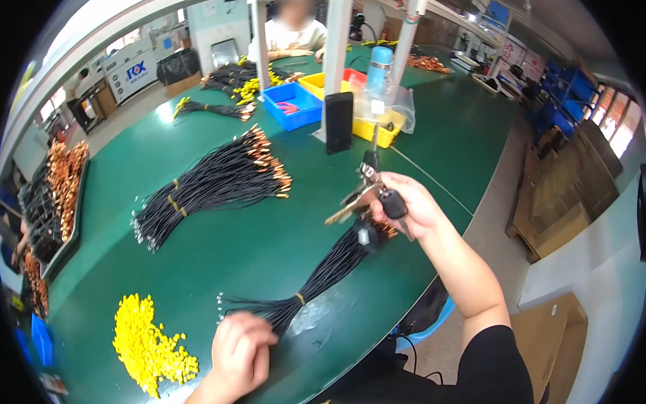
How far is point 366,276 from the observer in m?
0.387

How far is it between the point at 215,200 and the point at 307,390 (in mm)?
442

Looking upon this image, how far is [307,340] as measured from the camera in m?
0.315

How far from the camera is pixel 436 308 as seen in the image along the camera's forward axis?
574mm

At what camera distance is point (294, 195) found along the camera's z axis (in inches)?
19.17

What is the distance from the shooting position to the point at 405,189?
26.5 cm

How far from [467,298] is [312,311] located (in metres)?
0.269

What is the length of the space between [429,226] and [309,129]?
47.2cm

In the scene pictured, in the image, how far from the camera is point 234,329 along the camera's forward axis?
7.27 inches

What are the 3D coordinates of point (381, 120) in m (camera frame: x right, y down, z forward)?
(0.171, -0.241, 0.588)

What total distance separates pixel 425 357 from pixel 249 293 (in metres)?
1.090

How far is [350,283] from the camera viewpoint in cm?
37.8

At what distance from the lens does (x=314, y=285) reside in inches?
13.87

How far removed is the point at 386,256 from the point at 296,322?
21.5cm

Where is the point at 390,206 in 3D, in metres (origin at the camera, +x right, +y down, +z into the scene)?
(0.088, 0.006, 0.274)

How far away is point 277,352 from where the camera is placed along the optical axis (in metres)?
0.300

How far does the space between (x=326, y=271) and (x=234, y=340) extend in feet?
0.702

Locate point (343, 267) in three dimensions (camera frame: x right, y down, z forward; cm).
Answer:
(3.8, 12.0, 38.1)
